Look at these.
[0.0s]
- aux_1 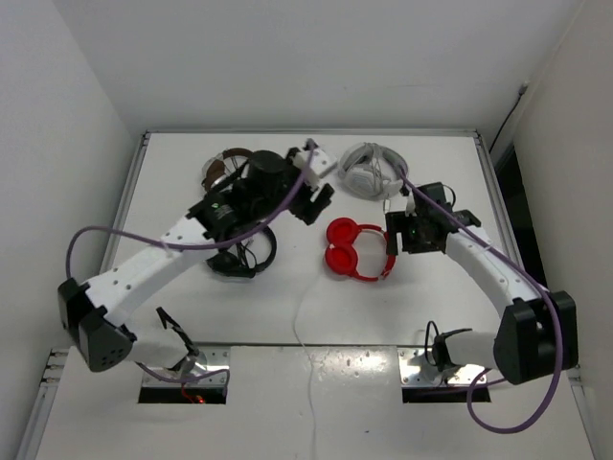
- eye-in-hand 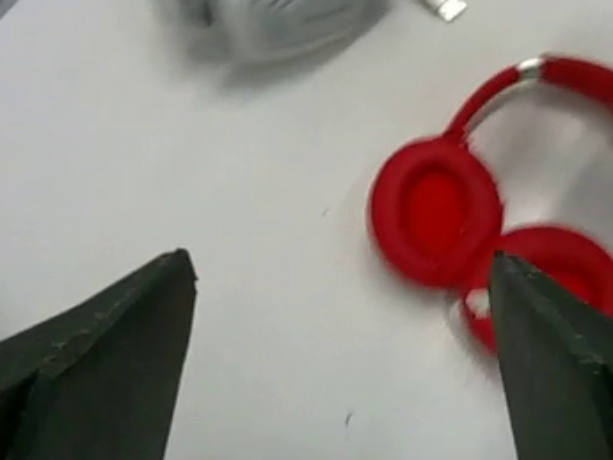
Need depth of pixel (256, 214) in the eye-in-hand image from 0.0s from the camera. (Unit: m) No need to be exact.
Close to 0.49 metres.
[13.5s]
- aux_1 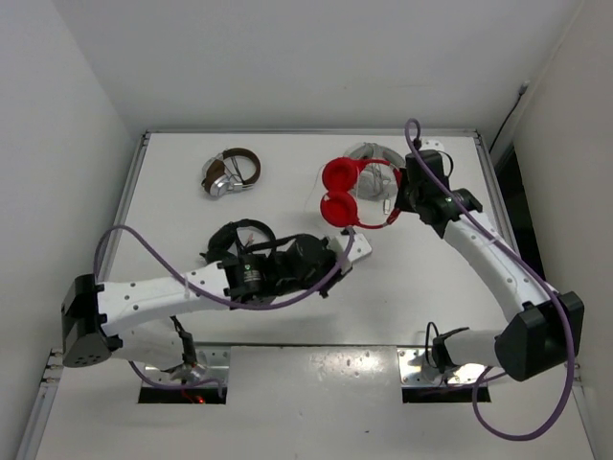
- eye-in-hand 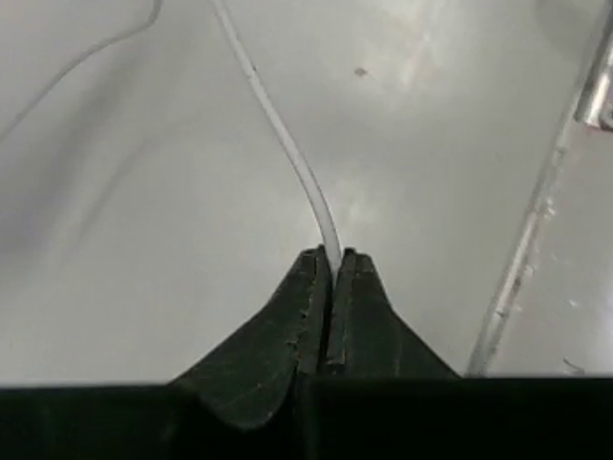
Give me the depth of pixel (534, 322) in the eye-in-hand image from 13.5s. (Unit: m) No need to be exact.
Roughly 0.35 metres.
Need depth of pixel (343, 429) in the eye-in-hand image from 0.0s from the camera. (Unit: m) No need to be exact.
0.44 metres, roughly.
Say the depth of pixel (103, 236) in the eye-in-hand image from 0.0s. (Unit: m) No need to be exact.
Depth: 0.52 metres.
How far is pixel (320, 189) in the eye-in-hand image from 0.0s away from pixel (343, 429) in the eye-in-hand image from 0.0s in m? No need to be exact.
They're about 0.16 metres apart.
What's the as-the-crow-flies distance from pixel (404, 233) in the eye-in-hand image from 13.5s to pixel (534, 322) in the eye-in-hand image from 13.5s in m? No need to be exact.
My estimate is 0.08 metres.
